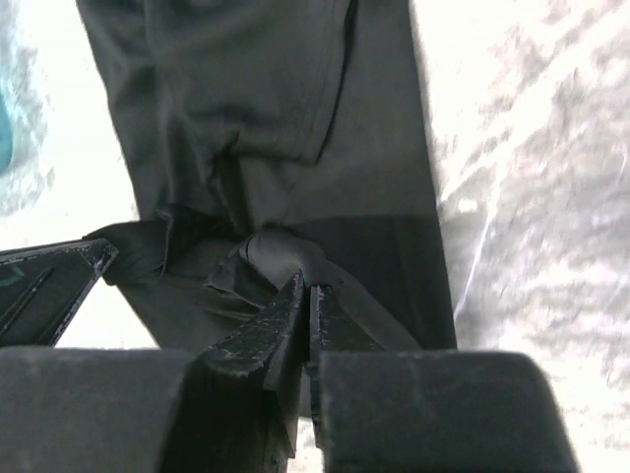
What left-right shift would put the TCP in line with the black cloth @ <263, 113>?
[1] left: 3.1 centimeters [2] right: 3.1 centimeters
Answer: 1
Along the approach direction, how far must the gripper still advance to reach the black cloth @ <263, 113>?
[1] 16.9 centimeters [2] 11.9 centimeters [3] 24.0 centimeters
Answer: 2
